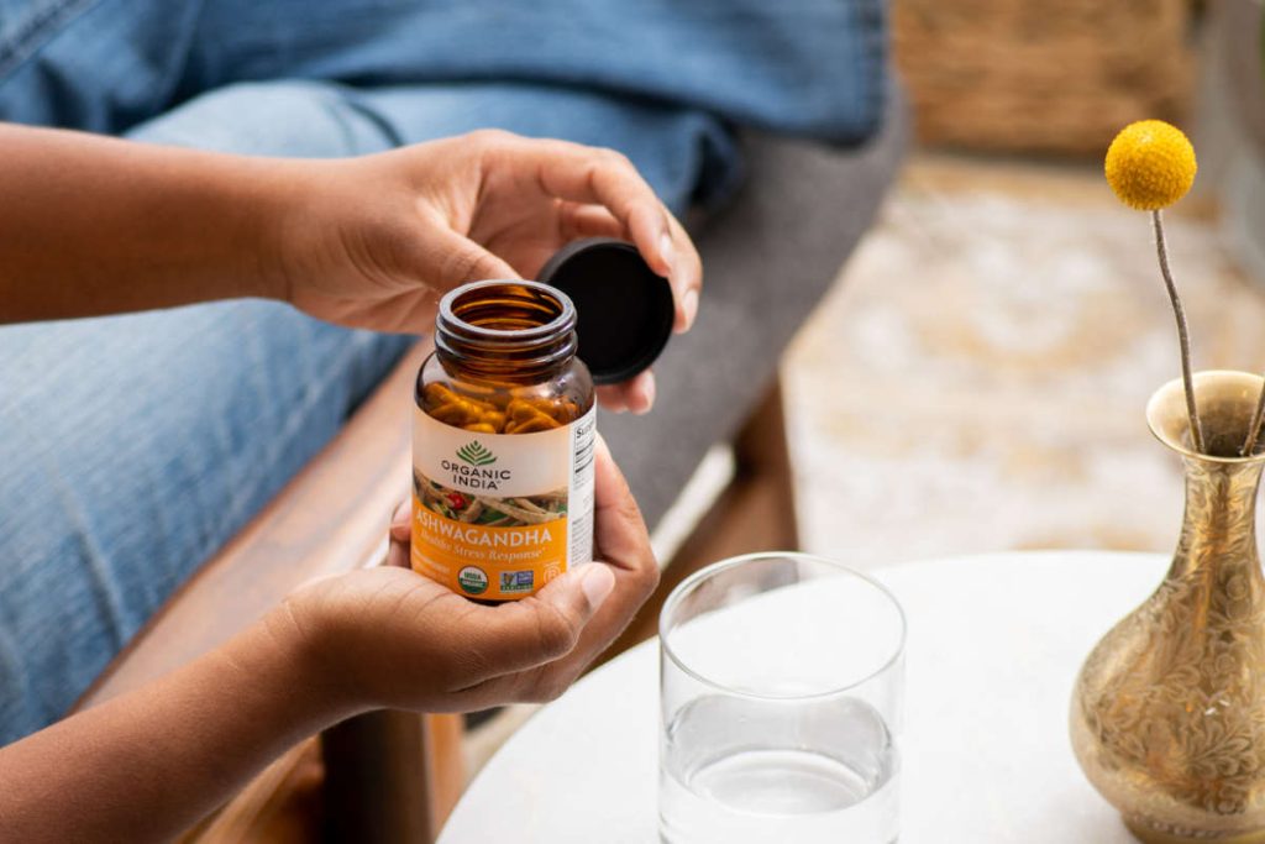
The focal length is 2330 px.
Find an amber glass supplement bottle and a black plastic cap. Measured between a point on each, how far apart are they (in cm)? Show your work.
Amber glass supplement bottle: pixel (503, 443), depth ≈ 68.3 cm
Black plastic cap: pixel (614, 305), depth ≈ 85.8 cm
Gap in the image plane ≈ 5.8 cm
Depth gap = 85.8 - 68.3 = 17.5 cm
Straight-line distance = √(gap in the image plane² + depth gap²) = √(5.8² + 17.5²) = 18.4 cm
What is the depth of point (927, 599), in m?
0.888
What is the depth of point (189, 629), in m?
0.902
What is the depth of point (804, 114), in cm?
126.0
